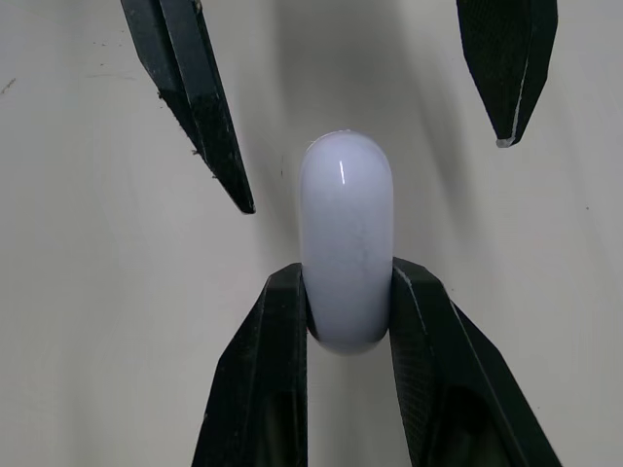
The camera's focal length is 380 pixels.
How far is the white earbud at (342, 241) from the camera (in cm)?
7.9
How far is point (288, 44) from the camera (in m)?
0.192
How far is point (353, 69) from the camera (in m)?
0.192
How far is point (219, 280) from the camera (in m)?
0.169
